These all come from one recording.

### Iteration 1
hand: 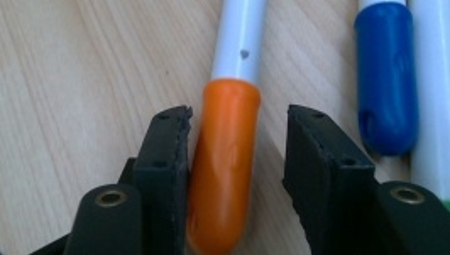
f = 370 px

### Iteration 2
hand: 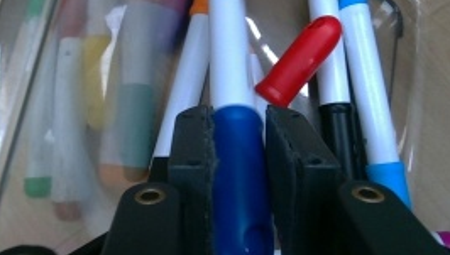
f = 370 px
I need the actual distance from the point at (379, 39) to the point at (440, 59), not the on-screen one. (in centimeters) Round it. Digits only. 4
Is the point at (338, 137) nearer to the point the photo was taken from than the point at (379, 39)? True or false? true
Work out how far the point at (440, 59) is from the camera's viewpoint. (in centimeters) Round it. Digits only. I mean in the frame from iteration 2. 21
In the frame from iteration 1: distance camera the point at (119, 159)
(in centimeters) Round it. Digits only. 11
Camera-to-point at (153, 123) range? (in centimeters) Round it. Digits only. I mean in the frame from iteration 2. 18
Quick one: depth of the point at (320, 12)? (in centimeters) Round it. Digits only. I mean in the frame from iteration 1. 13
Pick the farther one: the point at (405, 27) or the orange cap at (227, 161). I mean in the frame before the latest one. point at (405, 27)
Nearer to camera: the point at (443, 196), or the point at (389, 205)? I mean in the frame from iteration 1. point at (389, 205)
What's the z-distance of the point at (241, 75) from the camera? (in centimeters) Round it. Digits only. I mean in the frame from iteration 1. 11
